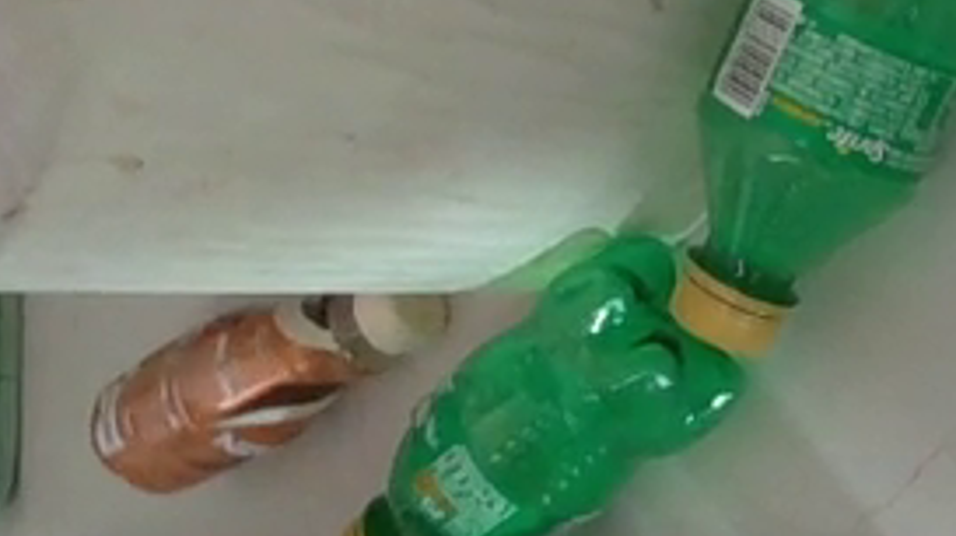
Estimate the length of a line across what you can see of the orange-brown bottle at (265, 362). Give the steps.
Physical size ≈ 5.2 cm
Opposite edges: (240, 313), (300, 432)
Apparent size = sqrt((300 - 240)^2 + (432 - 313)^2) = 133 px
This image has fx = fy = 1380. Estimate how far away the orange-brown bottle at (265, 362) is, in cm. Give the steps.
Depth = focal length * physical size / apparent size = 1380 * 5.2 / 133 = 54.0 cm
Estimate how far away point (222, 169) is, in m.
0.300
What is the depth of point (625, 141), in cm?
37.6
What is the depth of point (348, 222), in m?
0.341
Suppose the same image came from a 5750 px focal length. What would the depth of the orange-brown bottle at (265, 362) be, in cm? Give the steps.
Depth = focal length * physical size / apparent size = 5750 * 5.2 / 133 = 224.8 cm
